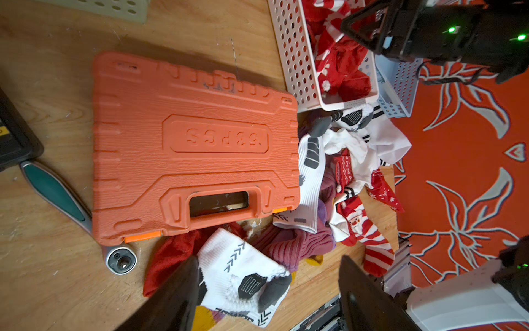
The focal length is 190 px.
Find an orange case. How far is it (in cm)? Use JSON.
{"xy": [193, 132], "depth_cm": 22.5}
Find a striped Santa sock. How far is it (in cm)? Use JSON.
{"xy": [364, 231], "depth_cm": 44.8}
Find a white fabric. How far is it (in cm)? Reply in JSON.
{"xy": [230, 260], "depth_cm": 26.1}
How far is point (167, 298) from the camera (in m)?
0.069
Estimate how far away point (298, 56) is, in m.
0.328
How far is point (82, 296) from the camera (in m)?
0.207
